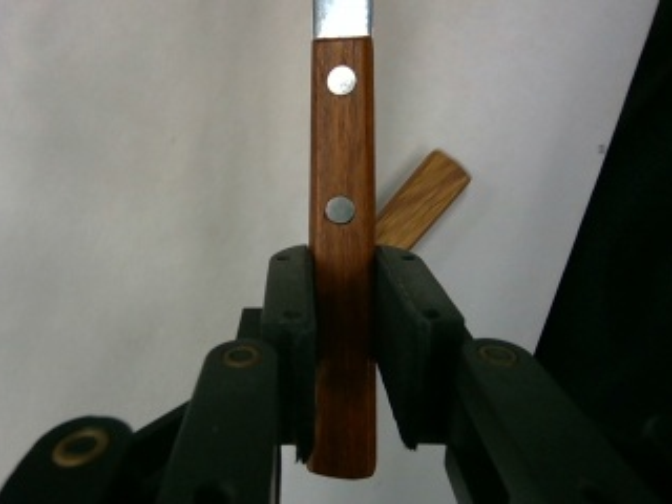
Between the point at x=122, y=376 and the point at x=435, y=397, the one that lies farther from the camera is the point at x=122, y=376.
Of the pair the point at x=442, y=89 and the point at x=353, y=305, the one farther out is the point at x=442, y=89.
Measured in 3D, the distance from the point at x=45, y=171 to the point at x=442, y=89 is 14.0 cm.
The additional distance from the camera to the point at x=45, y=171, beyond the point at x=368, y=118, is 6.4 cm.
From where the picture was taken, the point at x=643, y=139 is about 21.3 cm away.
